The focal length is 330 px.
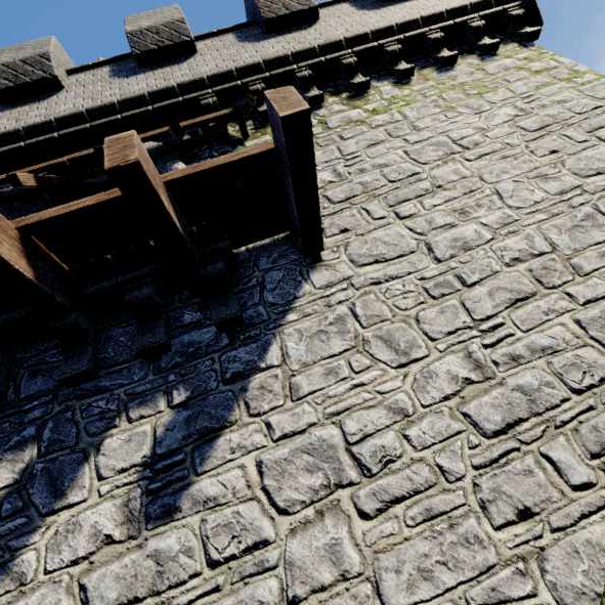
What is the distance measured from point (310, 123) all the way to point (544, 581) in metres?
4.08

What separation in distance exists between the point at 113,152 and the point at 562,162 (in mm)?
5837

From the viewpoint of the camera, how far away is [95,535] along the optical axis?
2.81 metres

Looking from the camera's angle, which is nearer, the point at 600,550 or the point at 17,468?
the point at 600,550

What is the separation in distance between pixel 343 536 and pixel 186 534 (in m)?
1.31

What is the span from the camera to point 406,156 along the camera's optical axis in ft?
17.5

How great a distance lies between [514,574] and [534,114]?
6593 millimetres

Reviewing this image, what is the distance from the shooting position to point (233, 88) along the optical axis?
22.0ft

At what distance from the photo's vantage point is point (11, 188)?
19.9ft

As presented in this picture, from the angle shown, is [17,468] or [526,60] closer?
[17,468]

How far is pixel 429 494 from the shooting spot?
2661 mm

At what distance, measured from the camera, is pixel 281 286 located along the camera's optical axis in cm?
413

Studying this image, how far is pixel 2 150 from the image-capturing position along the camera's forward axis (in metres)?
6.25

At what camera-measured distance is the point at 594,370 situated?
3065 mm

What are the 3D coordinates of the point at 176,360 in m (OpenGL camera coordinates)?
(-1.41, -0.66, -3.70)

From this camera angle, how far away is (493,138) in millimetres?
5329

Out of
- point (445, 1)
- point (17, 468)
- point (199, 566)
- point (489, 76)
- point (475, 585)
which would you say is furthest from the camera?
point (445, 1)

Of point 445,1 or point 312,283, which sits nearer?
point 312,283

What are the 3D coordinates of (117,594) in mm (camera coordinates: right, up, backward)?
(-1461, -2307, -2553)

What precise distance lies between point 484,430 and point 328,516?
157cm

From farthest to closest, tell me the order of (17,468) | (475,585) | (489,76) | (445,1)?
1. (445,1)
2. (489,76)
3. (17,468)
4. (475,585)

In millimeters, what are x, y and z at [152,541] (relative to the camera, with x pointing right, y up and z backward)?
(-1265, -2012, -2729)

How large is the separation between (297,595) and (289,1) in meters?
10.6
